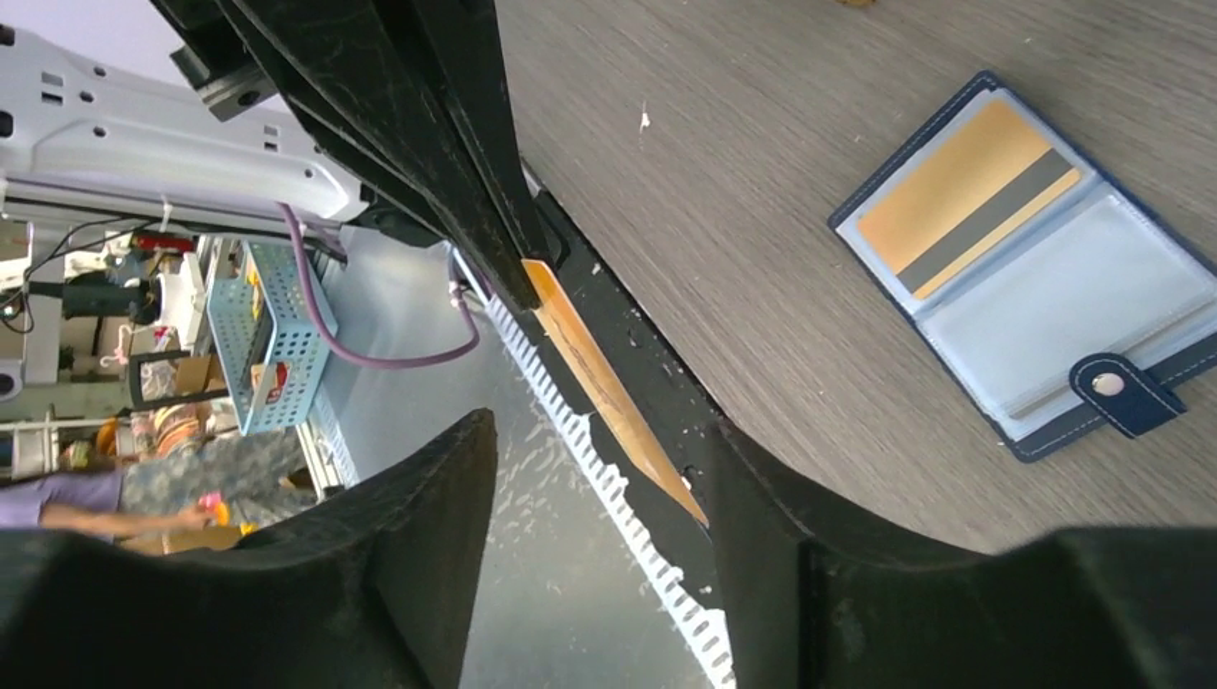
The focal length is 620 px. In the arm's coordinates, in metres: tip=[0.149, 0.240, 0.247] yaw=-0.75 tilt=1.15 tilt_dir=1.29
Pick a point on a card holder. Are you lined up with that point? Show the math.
Card holder: at (1028, 266)
Where the gripper would land if lowered vertically: (931, 404)
Gap right in the picture ≈ 0.048 m
Gap up in the picture ≈ 0.063 m
Picture right, in the arm's axes = (cos(yaw), sin(yaw)) = (cos(-0.75), sin(-0.75)) = (0.732, -0.682)
Picture up, in the arm's axes = (-sin(yaw), cos(yaw)) = (0.682, 0.732)
Move = gap right · picture right + gap up · picture up = 0.048 · (0.732, -0.682) + 0.063 · (0.682, 0.732) = (0.078, 0.013) m
Goal = tip + move = (0.149, 0.240) + (0.078, 0.013) = (0.227, 0.253) m
Distance to move = √(0.078² + 0.013²) = 0.079 m
Lined up (within 0.02 m)? 0.079 ≥ 0.02, so no
